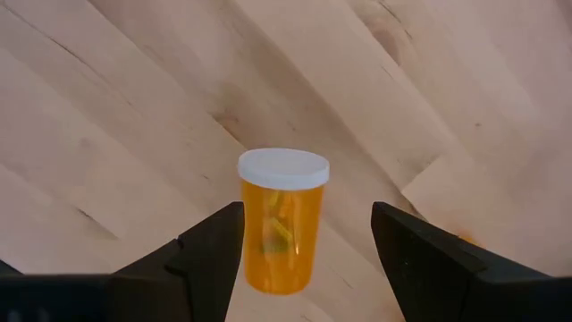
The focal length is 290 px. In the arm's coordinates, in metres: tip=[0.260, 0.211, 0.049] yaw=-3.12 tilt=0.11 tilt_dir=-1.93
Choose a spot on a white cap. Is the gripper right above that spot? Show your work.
White cap: at (290, 162)
Going straight down, the gripper lands at: (305, 191)
Offset right in the picture ≈ -0.005 m
Offset up in the picture ≈ 0.008 m
Picture right, in the arm's axes = (cos(yaw), sin(yaw)) = (cos(-3.12), sin(-3.12)) = (-1.000, -0.022)
Picture up, in the arm's axes = (-sin(yaw), cos(yaw)) = (0.022, -1.000)
Move = offset right · picture right + offset up · picture up = -0.005 · (-1.000, -0.022) + 0.008 · (0.022, -1.000) = (0.005, -0.008) m
New position = tip + move = (0.260, 0.211) + (0.005, -0.008) = (0.265, 0.203) m
Distance to move = √(0.005² + (-0.008)²) = 0.009 m
Lined up (within 0.02 m)? 0.009 < 0.02, so yes
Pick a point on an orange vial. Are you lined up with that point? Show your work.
Orange vial: at (277, 244)
Going straight down, the gripper lands at: (305, 191)
Offset right in the picture ≈ -0.013 m
Offset up in the picture ≈ -0.027 m
Picture right, in the arm's axes = (cos(yaw), sin(yaw)) = (cos(-3.12), sin(-3.12)) = (-1.000, -0.022)
Picture up, in the arm's axes = (-sin(yaw), cos(yaw)) = (0.022, -1.000)
Move = offset right · picture right + offset up · picture up = -0.013 · (-1.000, -0.022) + (-0.027) · (0.022, -1.000) = (0.012, 0.027) m
New position = tip + move = (0.260, 0.211) + (0.012, 0.027) = (0.272, 0.238) m
Distance to move = √(0.012² + 0.027²) = 0.030 m
Lined up (within 0.02 m)? 0.030 ≥ 0.02, so no
